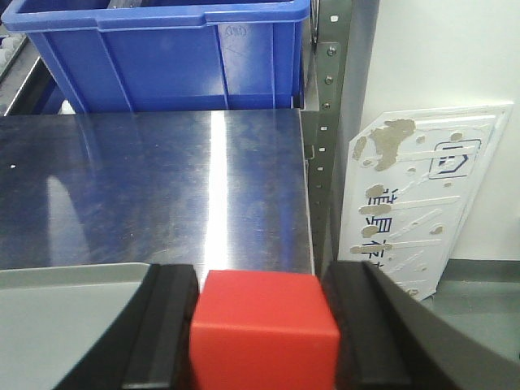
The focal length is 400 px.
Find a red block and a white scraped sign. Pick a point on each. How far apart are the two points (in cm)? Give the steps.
Red block: pixel (266, 333), depth: about 8.6 cm
White scraped sign: pixel (419, 162), depth: about 87.8 cm
Gap in the image plane: about 35.2 cm
Depth gap = 87.8 - 8.6 = 79.2 cm
Straight-line distance = sqrt(gap in the image plane^2 + depth gap^2) = sqrt(35.2^2 + 79.2^2) = 86.7 cm
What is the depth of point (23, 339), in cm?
32.6
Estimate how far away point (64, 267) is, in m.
0.353
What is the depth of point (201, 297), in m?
0.097
